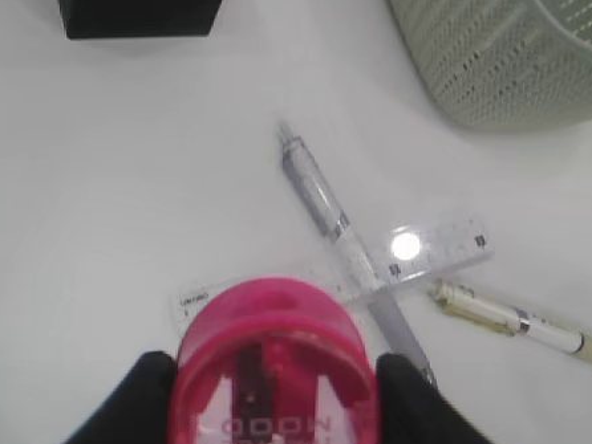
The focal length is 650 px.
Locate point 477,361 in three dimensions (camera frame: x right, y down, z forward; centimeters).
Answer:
(8.7, 6.7, 32.1)

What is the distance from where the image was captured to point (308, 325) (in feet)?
0.334

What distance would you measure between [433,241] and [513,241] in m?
0.060

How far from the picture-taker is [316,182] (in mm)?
311

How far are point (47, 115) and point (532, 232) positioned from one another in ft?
0.851

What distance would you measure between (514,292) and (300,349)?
270 mm

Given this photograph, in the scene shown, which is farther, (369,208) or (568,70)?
(369,208)

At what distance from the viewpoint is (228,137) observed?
314 millimetres

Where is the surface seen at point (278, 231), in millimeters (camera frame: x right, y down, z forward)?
(-8, 4, 304)

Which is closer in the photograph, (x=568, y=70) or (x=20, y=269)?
(x=20, y=269)

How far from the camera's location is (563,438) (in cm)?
32.3

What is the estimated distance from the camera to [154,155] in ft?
0.964

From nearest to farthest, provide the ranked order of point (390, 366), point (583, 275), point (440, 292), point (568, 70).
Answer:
1. point (390, 366)
2. point (568, 70)
3. point (440, 292)
4. point (583, 275)

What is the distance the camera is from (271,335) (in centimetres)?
10.1

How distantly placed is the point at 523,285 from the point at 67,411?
0.775ft

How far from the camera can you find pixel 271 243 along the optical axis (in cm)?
30.0

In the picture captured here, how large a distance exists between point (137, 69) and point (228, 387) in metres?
0.236

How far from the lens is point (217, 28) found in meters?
0.335

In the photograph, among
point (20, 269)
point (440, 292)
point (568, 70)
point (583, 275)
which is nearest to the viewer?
point (20, 269)

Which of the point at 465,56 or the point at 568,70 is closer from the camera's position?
the point at 568,70

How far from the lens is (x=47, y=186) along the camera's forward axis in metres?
0.268

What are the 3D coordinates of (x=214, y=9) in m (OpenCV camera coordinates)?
(-0.039, -0.101, 0.312)

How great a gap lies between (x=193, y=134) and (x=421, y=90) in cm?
14.1
